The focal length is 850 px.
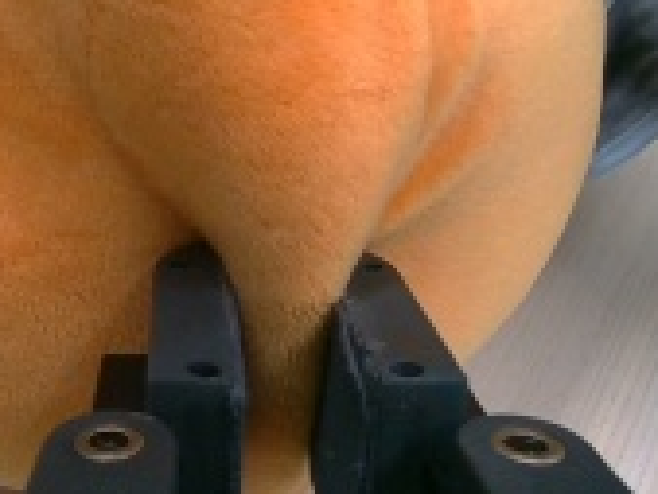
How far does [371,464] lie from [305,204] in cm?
2.7

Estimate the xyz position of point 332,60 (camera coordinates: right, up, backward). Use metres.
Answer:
(0.000, 0.019, -0.086)

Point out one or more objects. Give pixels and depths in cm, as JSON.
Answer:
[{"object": "orange plush toy", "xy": [188, 99], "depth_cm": 8.5}]

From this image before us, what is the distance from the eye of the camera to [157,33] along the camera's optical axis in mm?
84

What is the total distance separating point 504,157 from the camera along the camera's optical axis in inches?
4.24

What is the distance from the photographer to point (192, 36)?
0.084 metres

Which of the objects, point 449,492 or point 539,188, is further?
point 539,188

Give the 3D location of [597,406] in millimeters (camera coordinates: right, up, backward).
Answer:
(63, -38, -212)

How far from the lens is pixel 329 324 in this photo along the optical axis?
9.4 cm

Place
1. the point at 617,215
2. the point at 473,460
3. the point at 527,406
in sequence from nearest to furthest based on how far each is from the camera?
the point at 473,460 → the point at 527,406 → the point at 617,215

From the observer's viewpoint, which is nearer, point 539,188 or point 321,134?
point 321,134

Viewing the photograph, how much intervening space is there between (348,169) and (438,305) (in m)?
0.043

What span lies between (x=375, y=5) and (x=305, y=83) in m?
0.011

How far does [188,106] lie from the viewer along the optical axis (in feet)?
0.280

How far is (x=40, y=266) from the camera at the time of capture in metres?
0.095

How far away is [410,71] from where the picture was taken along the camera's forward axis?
0.292 ft

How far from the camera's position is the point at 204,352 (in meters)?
0.080
